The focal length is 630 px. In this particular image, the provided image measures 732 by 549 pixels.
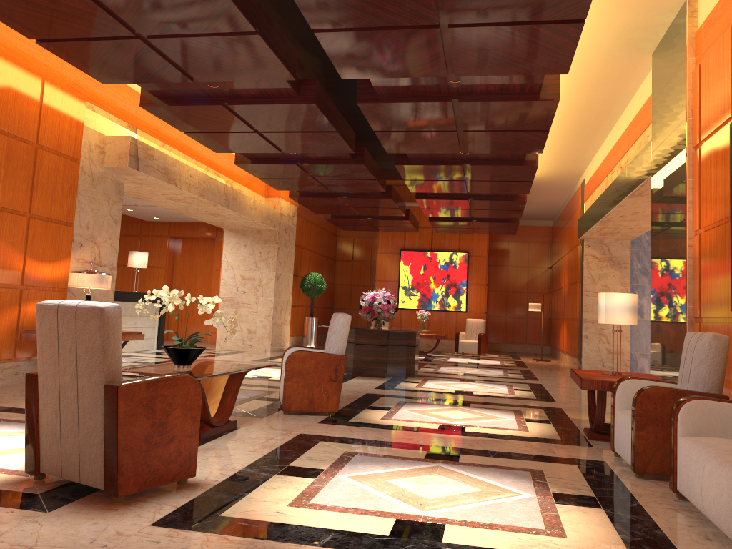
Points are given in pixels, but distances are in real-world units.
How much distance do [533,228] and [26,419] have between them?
1825 cm

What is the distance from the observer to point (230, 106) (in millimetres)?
7348

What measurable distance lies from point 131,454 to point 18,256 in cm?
477

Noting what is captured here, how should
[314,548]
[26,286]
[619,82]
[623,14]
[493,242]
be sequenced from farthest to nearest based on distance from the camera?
[493,242], [619,82], [26,286], [623,14], [314,548]

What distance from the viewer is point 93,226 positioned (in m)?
8.28

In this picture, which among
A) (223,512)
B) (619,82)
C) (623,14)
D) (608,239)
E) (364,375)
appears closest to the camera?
(223,512)

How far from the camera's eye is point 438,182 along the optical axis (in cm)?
1096

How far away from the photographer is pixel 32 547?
2470 millimetres

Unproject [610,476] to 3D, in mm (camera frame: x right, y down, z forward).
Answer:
(1595, 1480, 4125)

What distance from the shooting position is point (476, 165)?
9.60 meters

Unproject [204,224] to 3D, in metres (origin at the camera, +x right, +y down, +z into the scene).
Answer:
(-4.13, -0.62, 16.17)

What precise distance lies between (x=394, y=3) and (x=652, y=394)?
328cm

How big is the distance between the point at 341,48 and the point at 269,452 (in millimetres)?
3421

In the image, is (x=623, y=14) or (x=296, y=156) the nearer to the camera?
(x=623, y=14)

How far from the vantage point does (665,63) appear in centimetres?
685

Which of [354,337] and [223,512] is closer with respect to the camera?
[223,512]

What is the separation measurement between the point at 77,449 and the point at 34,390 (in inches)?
16.7

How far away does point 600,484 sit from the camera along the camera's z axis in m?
3.91

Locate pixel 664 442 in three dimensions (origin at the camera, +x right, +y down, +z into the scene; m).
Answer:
(1.92, 1.24, 4.07)

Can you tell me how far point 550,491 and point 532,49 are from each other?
3.57 meters

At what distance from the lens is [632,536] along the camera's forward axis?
117 inches

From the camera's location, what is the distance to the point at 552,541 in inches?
112

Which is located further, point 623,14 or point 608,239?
point 608,239
